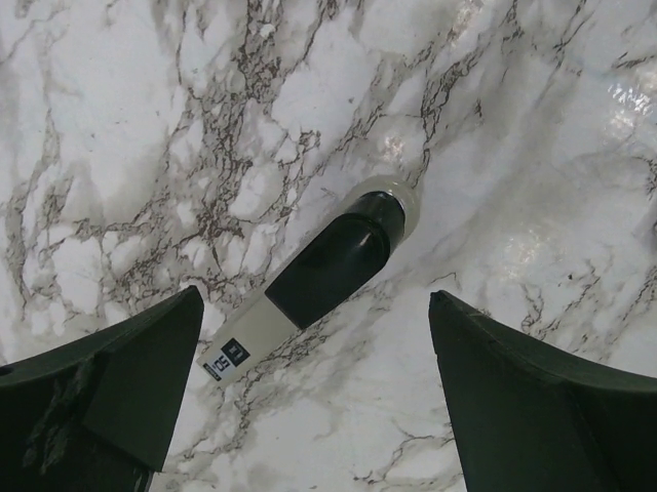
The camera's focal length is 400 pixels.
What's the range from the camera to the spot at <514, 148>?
7.6 inches

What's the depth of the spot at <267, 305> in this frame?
7.4 inches

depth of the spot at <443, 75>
7.5 inches

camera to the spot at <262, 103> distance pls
8.4 inches

